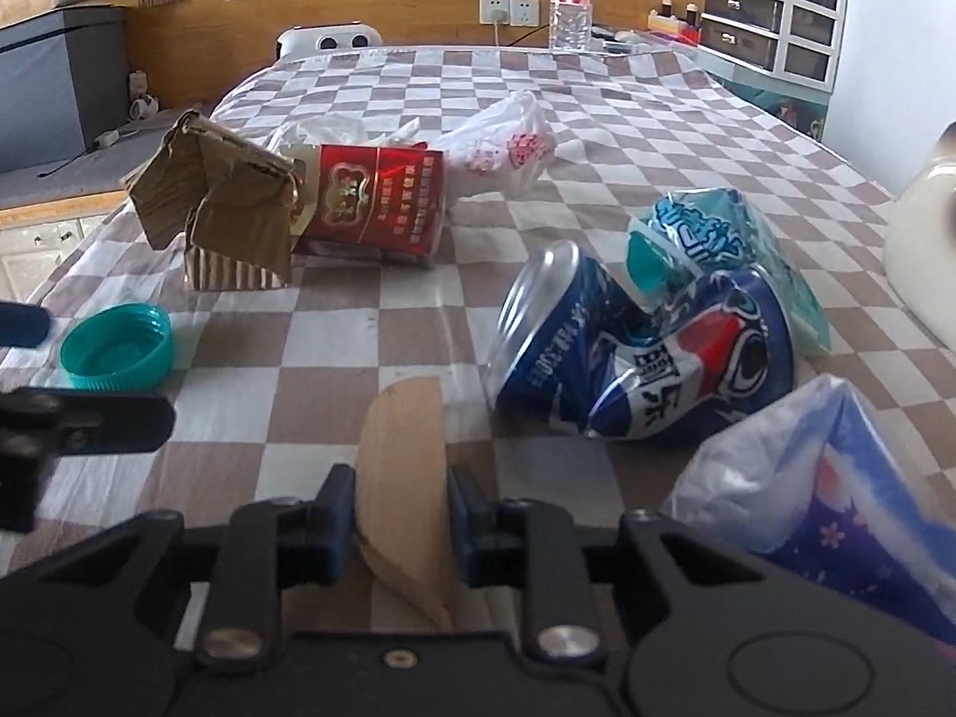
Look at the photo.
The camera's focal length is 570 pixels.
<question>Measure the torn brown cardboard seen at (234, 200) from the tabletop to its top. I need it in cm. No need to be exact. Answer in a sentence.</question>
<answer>I'd say 8 cm.</answer>
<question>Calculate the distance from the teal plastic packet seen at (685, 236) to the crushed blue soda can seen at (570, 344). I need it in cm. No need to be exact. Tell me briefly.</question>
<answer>Around 10 cm, point to point.</answer>
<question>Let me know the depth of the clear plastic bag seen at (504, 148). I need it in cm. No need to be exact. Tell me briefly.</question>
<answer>27 cm from the camera.</answer>
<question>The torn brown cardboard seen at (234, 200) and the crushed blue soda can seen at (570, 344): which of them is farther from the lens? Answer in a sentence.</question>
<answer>I think the torn brown cardboard.</answer>
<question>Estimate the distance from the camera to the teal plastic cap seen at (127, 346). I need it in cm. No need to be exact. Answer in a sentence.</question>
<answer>The depth is 22 cm.</answer>
